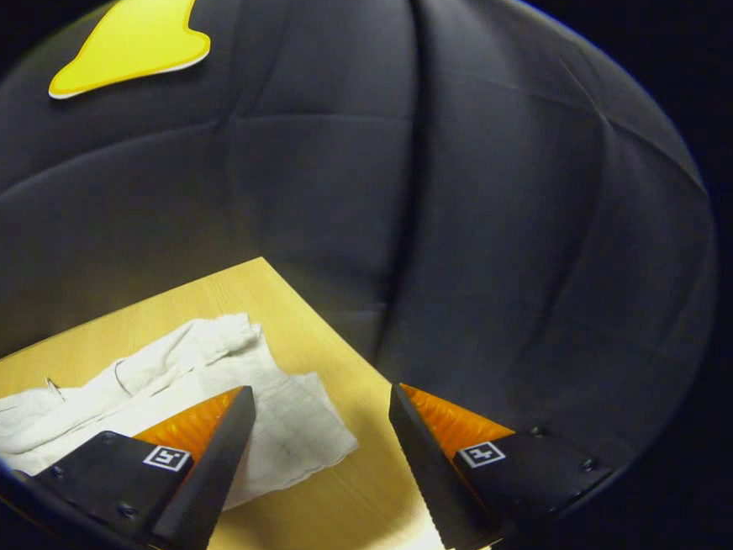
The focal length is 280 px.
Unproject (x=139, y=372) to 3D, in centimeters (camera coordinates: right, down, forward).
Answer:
(-16.7, 8.6, 13.6)

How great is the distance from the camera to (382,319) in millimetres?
498

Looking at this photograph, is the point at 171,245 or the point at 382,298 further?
the point at 382,298

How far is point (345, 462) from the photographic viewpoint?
14.3cm

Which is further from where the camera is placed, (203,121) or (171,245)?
(171,245)

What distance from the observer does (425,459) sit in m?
0.084

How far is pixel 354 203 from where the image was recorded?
0.402 meters

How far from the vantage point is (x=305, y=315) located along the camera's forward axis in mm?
287

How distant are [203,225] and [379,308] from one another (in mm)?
335

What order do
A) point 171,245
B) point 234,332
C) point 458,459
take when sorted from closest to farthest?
1. point 458,459
2. point 234,332
3. point 171,245

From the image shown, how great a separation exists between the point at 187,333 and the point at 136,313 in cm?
16.3

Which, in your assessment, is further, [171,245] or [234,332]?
[171,245]

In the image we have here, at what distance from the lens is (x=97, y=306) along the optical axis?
0.211 meters

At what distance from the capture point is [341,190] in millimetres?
374

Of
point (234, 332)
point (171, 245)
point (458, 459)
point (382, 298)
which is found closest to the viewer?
point (458, 459)

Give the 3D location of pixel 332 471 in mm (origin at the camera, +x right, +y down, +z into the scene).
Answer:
(-15, 151, 135)

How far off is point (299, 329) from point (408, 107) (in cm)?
38.7

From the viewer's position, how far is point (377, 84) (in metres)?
0.283

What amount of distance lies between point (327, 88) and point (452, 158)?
0.656ft

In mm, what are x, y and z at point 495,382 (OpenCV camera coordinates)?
(253, 223, 430)

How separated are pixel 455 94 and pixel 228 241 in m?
0.399

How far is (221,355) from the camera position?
17.8 centimetres

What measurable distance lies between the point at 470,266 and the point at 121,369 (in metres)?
0.450
